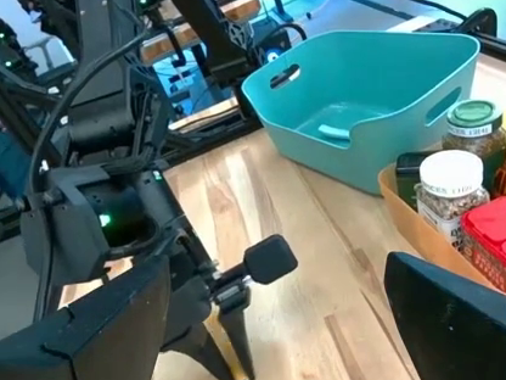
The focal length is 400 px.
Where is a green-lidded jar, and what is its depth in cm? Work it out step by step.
Location: (476, 135)
Edge pixels: (450, 109), (505, 160)
Apparent span = sqrt((505 - 450)**2 + (160 - 109)**2) = 75 px
True span ~ 6.7 cm
Distance = focal length * true span / apparent span = 400 * 6.7 / 75 = 35.7 cm
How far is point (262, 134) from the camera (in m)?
0.687
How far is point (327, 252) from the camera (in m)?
0.435
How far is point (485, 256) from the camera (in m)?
0.286
